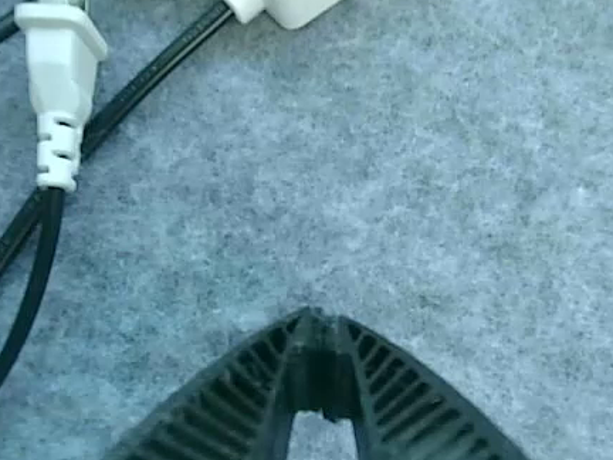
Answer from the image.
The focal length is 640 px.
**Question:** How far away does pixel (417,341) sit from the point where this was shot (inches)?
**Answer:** ~5.6 in.

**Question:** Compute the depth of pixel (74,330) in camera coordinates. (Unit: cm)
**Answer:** ~14.9 cm.

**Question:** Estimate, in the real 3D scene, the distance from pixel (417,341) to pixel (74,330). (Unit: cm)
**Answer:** ~7.7 cm.

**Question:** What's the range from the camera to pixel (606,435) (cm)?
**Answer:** ~13.7 cm.

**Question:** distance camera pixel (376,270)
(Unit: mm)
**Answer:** ~147 mm.

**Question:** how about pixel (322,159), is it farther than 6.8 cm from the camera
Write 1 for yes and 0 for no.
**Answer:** 1

